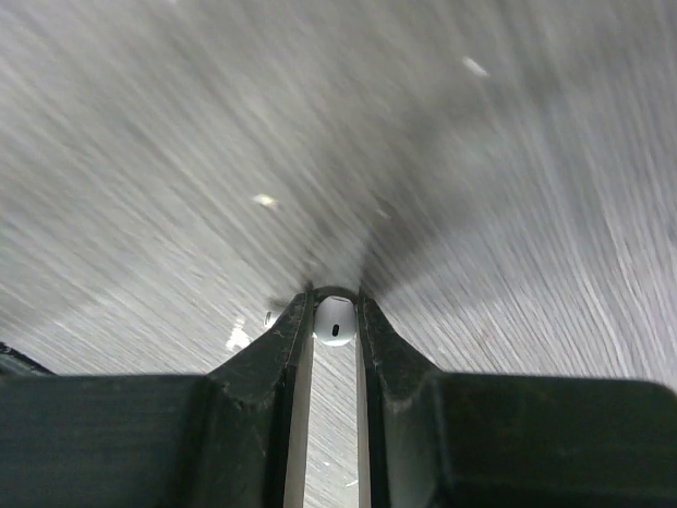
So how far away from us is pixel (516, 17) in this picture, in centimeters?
Pixel (516, 17) sits about 9cm away.

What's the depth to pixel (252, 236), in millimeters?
I'd estimate 134mm.

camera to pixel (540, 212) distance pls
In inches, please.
It's 5in away.

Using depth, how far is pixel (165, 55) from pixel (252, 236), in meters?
Estimated: 0.06m.

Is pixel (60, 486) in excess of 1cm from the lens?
yep

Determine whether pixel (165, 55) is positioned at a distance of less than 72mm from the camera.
nope

